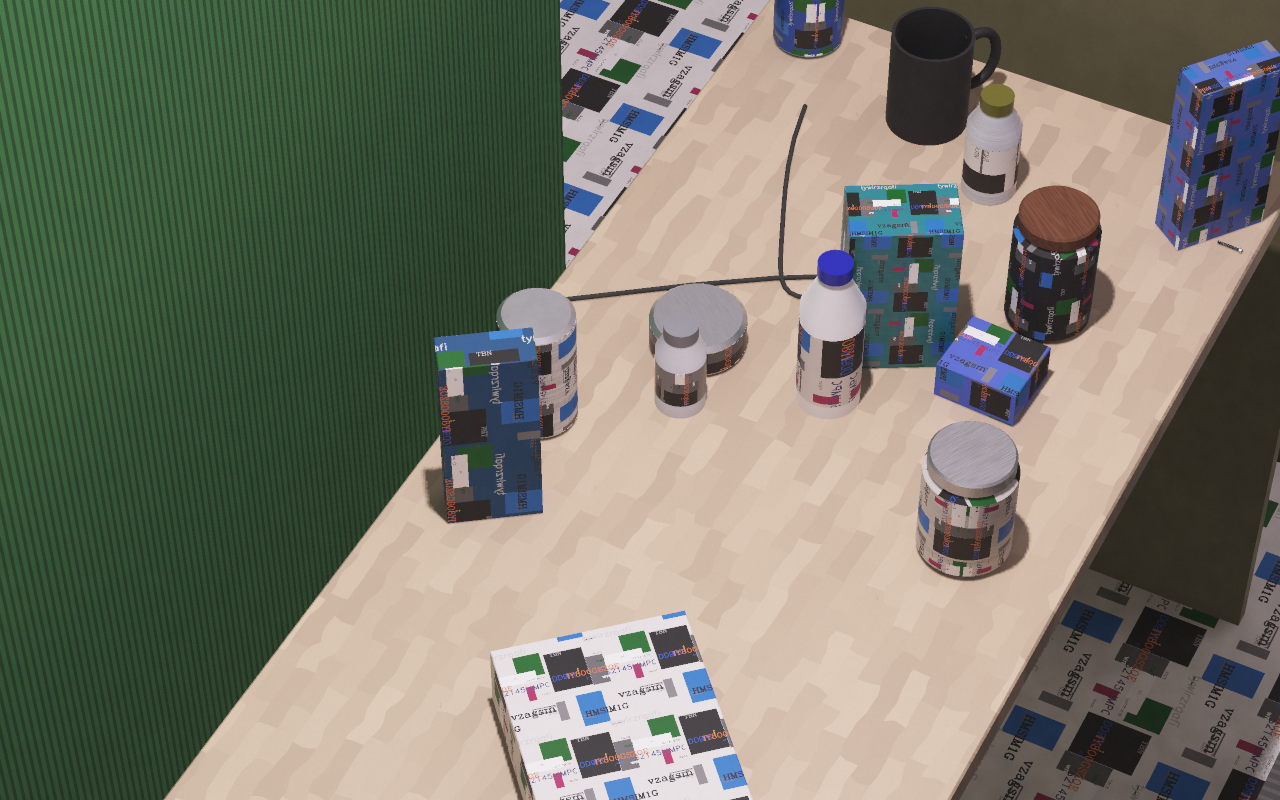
Q: Pixel (239, 622) is it farther from camera than pixel (906, 218)?
A. No B. Yes
A: B
Q: Pixel (1184, 417) is it farther from camera than the bottle seen at (680, 367)?
A. No B. Yes
A: B
Q: The can seen at (712, 318) is it farther from camera than pixel (419, 435)?
A. Yes B. No
A: B
Q: is the box seen at (992, 370) closer than 160 cm to the camera
A. Yes B. No
A: B
Q: What depth does the camera see pixel (953, 68) at?
A. 95 cm B. 533 cm C. 300 cm D. 169 cm
A: C
Q: What distance separates the box seen at (992, 370) from the bottle seen at (680, 367)?
A. 14 cm B. 27 cm
A: B
